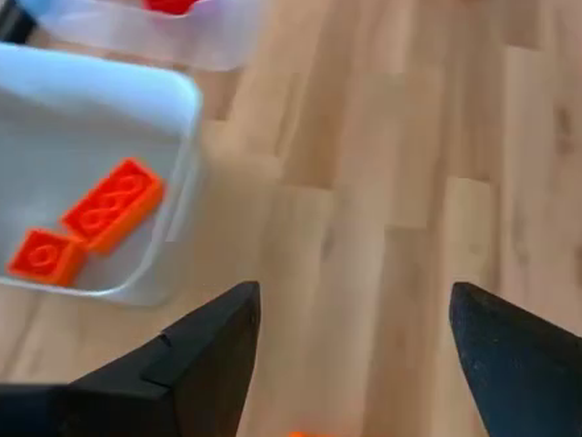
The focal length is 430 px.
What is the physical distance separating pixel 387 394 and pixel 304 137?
198 millimetres

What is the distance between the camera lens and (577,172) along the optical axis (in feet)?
1.065

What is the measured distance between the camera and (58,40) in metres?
0.382

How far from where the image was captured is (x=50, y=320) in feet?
0.954

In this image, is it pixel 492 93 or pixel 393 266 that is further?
pixel 492 93

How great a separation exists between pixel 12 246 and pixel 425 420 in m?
0.300

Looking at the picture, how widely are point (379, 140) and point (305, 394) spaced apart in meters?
0.197

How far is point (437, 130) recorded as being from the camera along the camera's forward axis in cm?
34.2

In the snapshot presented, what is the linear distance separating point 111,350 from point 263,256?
0.115 m

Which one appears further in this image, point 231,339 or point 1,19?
point 1,19

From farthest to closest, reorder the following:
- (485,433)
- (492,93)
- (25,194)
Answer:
(492,93) → (25,194) → (485,433)

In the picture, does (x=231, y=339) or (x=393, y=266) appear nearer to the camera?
(x=231, y=339)

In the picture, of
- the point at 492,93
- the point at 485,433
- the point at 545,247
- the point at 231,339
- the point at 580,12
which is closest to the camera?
the point at 231,339

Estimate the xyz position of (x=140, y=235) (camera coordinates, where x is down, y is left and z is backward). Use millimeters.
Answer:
(12, 105, -308)

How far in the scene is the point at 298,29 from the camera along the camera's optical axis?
384mm

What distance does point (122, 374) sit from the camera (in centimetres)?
6.3

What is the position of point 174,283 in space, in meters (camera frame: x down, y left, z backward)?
(0.042, 0.075, -0.285)

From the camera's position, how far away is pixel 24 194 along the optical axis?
0.322 meters

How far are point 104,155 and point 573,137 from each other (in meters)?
0.374

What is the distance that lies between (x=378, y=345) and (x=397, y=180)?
0.411 feet

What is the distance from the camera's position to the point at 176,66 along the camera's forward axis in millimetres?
370

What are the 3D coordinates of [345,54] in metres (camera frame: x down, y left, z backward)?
(-0.142, -0.048, -0.373)

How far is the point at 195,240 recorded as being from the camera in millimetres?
310
